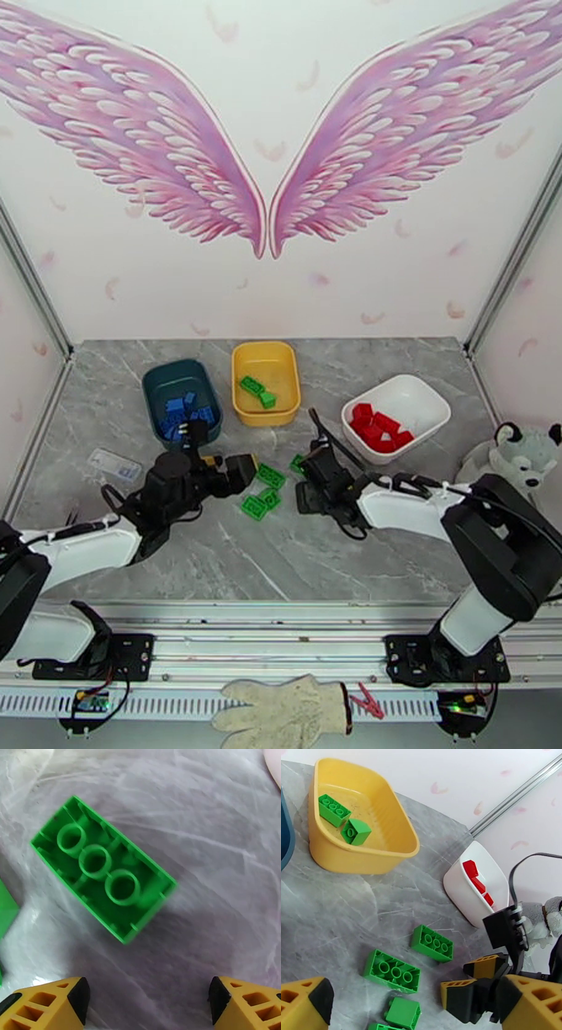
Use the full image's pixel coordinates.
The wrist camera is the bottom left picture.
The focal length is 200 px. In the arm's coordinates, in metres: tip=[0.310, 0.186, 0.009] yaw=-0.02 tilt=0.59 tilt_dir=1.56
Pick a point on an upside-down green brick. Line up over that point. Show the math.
Upside-down green brick: at (103, 869)
Going straight down, the gripper lands at: (151, 986)
Offset right in the picture ≈ -0.019 m
Offset up in the picture ≈ 0.056 m
Picture right, in the arm's axes = (cos(yaw), sin(yaw)) = (cos(-0.02), sin(-0.02)) = (1.000, -0.020)
Picture up, in the arm's axes = (-sin(yaw), cos(yaw)) = (0.020, 1.000)
Move = offset right × picture right + offset up × picture up = -0.019 × (1.000, -0.020) + 0.056 × (0.020, 1.000) = (-0.018, 0.056) m
New position = tip + move = (0.310, 0.186) + (-0.018, 0.056) = (0.292, 0.242) m
Length of the move = √((-0.018)² + 0.056²) = 0.059 m
Already lined up (within 0.02 m)? 0.059 ≥ 0.02, so no
